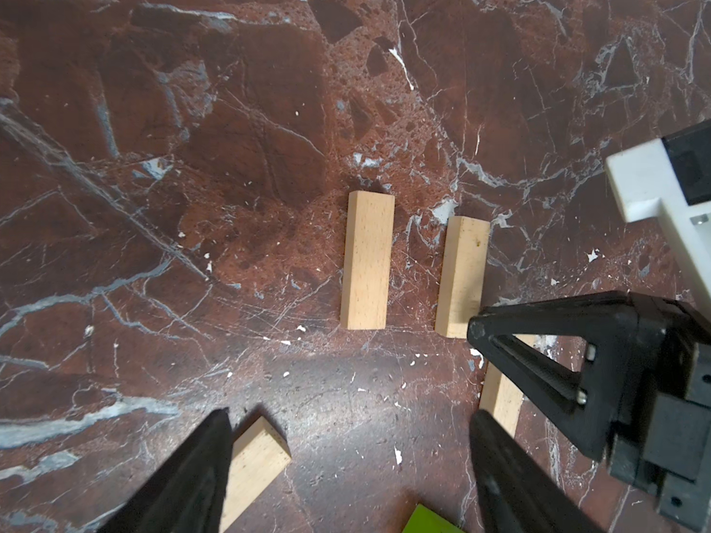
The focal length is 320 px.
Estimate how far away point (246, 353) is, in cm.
18.1
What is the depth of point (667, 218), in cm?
14.1
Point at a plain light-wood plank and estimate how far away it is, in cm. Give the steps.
Pixel: (370, 218)
Endpoints: (344, 259), (390, 262)
Apparent size = √((390 − 344)² + (262 − 259)²) = 46 px
Actual size ≈ 2.7 cm
Depth = focal length × actual size ÷ apparent size = 320 × 2.7 ÷ 46 = 18.8 cm
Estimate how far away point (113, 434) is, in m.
0.159
